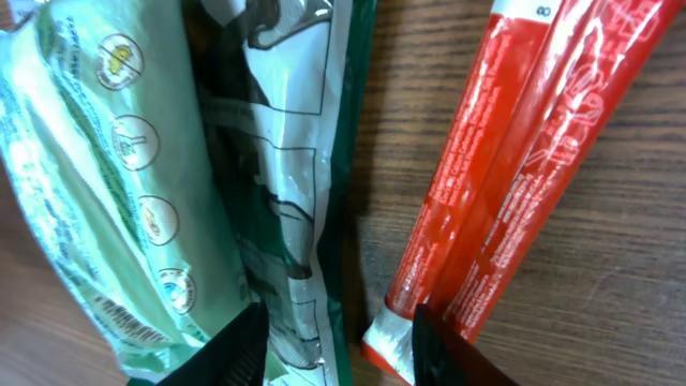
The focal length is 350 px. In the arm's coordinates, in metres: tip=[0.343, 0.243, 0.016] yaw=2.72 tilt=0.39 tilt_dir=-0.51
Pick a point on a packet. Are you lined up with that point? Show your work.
Packet: at (103, 150)
Spot straight below the gripper: (368, 269)
Offset right in the image ~ -0.056 m
Offset up in the image ~ 0.045 m
Image right, in the arm's axes = (cos(yaw), sin(yaw)) = (cos(2.72), sin(2.72)) = (-0.912, 0.409)
Image up, in the arm's axes = (-sin(yaw), cos(yaw)) = (-0.409, -0.912)
Move = offset right * image right + offset up * image up = -0.056 * (-0.912, 0.409) + 0.045 * (-0.409, -0.912) = (0.033, -0.064) m
New position = tip + move = (0.343, 0.243) + (0.033, -0.064) = (0.376, 0.179) m
Distance to move = sqrt(0.033**2 + (-0.064)**2) = 0.072 m
Lined up (within 0.02 m)? 0.072 >= 0.02, so no
